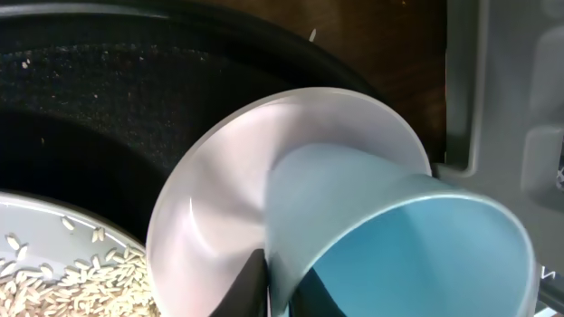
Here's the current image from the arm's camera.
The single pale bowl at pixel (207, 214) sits 142 millimeters from the camera.
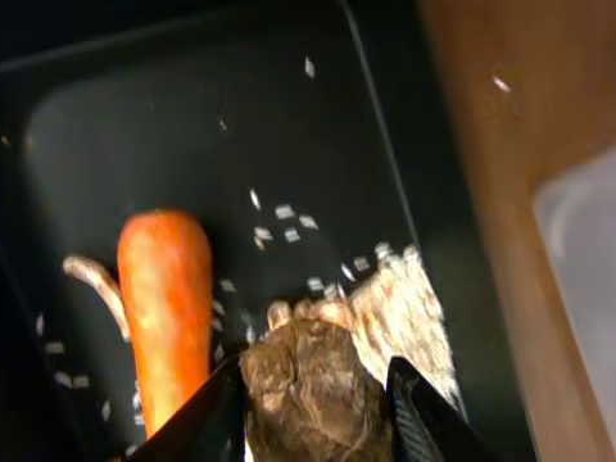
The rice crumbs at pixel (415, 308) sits 192 millimeters from the camera.
